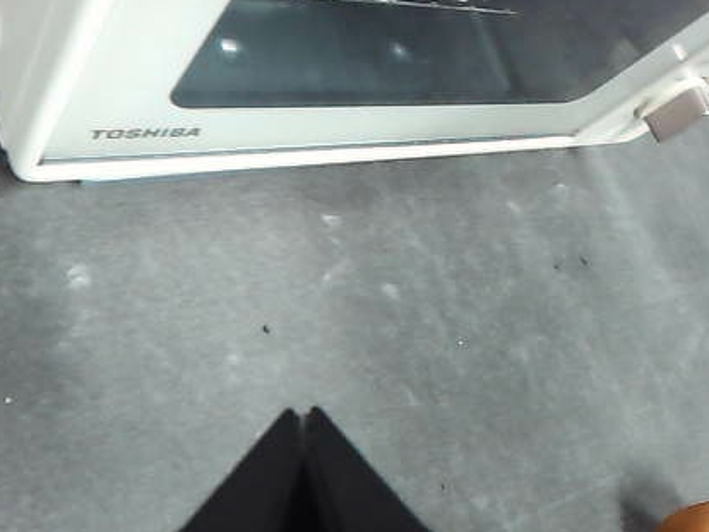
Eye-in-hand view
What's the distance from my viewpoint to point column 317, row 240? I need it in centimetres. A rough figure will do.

37 centimetres

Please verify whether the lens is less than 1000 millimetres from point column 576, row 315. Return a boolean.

True

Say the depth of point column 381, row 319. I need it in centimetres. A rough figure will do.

37 centimetres

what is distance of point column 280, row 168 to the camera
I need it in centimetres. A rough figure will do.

37 centimetres

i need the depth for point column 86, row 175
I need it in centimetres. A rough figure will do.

28 centimetres

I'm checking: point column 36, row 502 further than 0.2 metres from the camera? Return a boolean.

True

